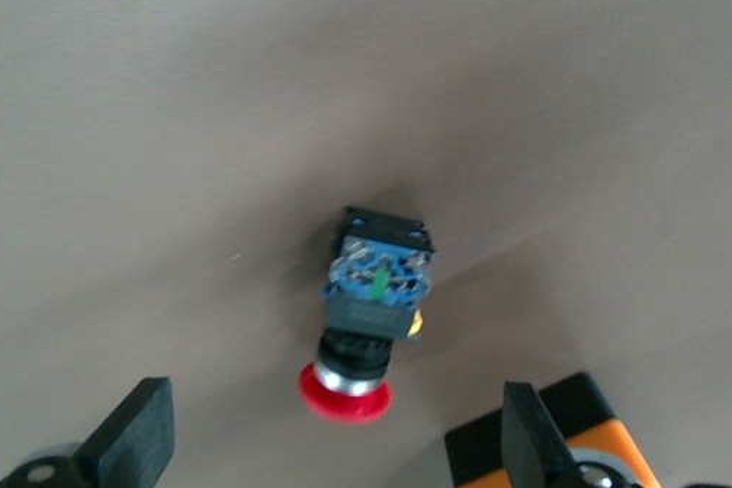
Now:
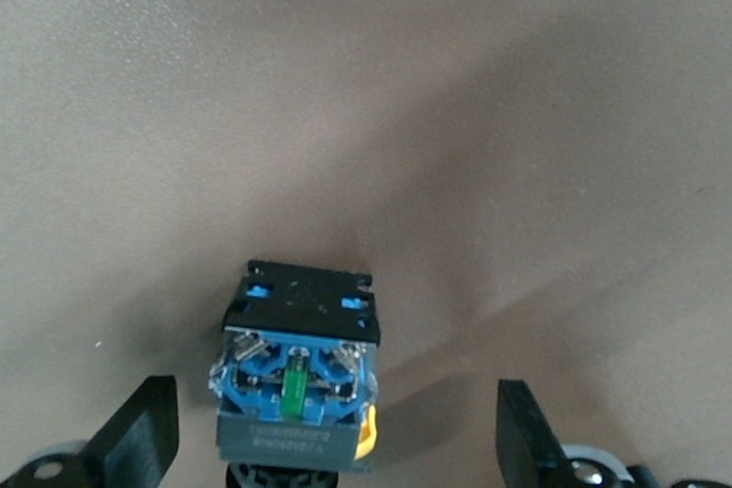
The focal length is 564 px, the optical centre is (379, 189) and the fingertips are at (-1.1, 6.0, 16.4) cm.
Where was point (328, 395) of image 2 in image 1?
[399, 287]
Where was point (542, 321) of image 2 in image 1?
[527, 262]
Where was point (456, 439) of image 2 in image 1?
[464, 343]
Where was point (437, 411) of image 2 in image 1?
[453, 320]
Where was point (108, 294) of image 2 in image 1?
[248, 221]
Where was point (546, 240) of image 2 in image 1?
[534, 207]
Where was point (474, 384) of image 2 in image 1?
[479, 302]
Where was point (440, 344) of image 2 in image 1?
[461, 273]
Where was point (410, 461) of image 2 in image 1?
[429, 358]
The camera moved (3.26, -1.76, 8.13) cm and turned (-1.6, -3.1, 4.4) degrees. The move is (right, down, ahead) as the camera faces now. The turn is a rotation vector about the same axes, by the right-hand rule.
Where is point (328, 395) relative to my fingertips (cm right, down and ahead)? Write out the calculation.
Match in image 1: (399, 287)
Lens distortion: small
Without the rotation = (399, 287) rotated by (1.6, 3.1, -4.4) degrees = (436, 268)
Shift in y = 268 − 395 = -127 px
Pixels from centre = 268 − 189 = 79 px
Depth = (focal length × move down − pixels from centre × move ahead) / shift = (564 × (-1.76) − 79 × 8.13) / (-127) = (-992.64 − 642.27) / (-127) = -1634.91 / (-127) = 12.9 cm
Right of the camera = (x − centre x) × depth / focal length = (328 − 379) × 12.9 / 564 = -1.2 cm
Down from the camera = (y − centre y) × depth / focal length = (395 − 189) × 12.9 / 564 = 4.7 cm
From the fingertips = (right, down, depth) − fingertips = (-1.2, 4.7, 12.9) − (-1.1, 6.0, 16.4) = (-0.1, -1.3, -3.5) cm
Between the fingers? maybe
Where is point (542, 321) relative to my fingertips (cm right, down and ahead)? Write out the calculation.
Match in image 1: (527, 262)
Lens distortion: small
Without the rotation = (527, 262) rotated by (1.6, 3.1, -4.4) degrees = (564, 234)
Shift in y = 234 − 321 = -87 px
Pixels from centre = 234 − 189 = 45 px
Depth = (focal length × move down − pixels from centre × move ahead) / shift = (564 × (-1.76) − 45 × 8.13) / (-87) = (-992.64 − 365.85) / (-87) = -1358.49 / (-87) = 15.6 cm
Right of the camera = (x − centre x) × depth / focal length = (542 − 379) × 15.6 / 564 = 4.5 cm
Down from the camera = (y − centre y) × depth / focal length = (321 − 189) × 15.6 / 564 = 3.7 cm
From the fingertips = (right, down, depth) − fingertips = (4.5, 3.7, 15.6) − (-1.1, 6.0, 16.4) = (5.6, -2.3, -0.8) cm
Between the fingers? no
